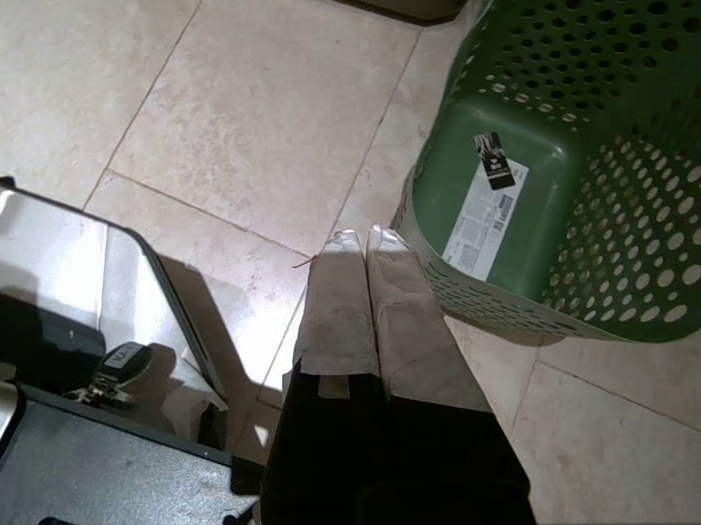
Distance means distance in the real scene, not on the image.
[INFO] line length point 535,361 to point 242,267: 44.1 cm
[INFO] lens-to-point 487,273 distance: 74.0 cm
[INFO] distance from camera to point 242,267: 70.2 cm
